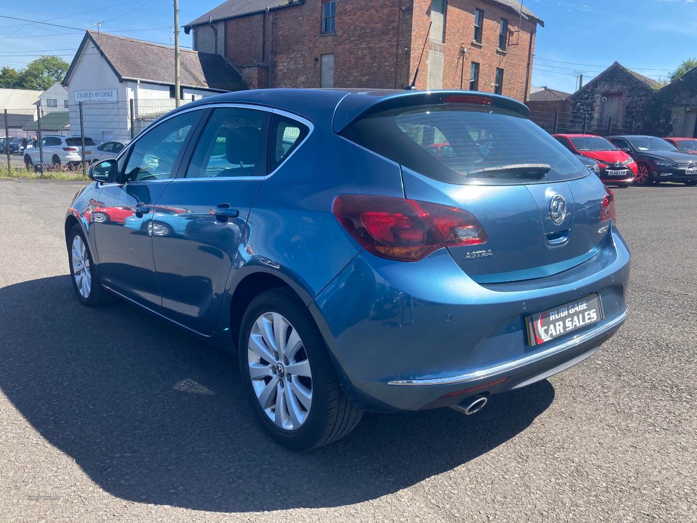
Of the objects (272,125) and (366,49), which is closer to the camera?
(272,125)

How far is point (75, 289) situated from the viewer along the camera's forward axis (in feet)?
17.9

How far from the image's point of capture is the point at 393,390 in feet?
8.24

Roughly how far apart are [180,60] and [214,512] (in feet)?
117

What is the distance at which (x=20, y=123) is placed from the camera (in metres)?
75.1

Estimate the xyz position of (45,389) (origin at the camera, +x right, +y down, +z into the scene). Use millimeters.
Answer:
(-1832, 774, 3637)

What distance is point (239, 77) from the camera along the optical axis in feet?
119

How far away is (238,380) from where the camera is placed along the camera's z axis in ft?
12.5

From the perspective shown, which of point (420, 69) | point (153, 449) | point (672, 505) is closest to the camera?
point (672, 505)

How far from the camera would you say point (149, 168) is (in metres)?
4.25

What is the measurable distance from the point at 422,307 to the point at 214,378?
1.89m

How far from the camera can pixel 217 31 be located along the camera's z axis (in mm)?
38312

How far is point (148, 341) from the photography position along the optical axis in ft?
14.7

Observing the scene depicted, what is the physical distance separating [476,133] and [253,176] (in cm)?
118

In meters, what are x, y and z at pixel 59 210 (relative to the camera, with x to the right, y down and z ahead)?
(-5.44, -0.96, 11.35)

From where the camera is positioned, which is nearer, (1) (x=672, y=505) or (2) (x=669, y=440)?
(1) (x=672, y=505)

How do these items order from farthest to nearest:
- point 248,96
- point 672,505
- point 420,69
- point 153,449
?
point 420,69 > point 248,96 > point 153,449 > point 672,505

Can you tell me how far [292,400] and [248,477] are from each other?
401 millimetres

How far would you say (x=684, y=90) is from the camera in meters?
32.8

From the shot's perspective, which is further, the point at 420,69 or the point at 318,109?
the point at 420,69

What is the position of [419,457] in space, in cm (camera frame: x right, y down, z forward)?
(35, 95, 293)

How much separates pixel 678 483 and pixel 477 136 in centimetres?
183

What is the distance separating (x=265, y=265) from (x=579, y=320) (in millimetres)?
1540
